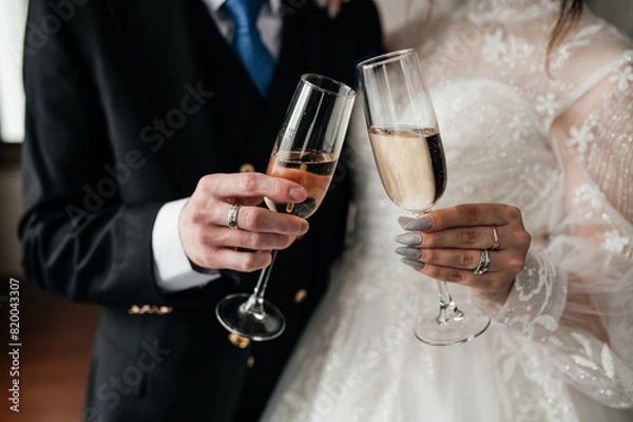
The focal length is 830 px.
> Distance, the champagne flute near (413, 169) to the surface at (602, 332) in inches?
9.9 inches.
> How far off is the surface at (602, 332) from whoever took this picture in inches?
28.4 inches.
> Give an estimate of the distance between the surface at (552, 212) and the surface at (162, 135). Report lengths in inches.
14.8 inches.
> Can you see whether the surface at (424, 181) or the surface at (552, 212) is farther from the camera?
The surface at (552, 212).
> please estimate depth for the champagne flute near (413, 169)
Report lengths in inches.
24.0 inches.
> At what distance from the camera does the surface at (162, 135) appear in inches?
29.8 inches.
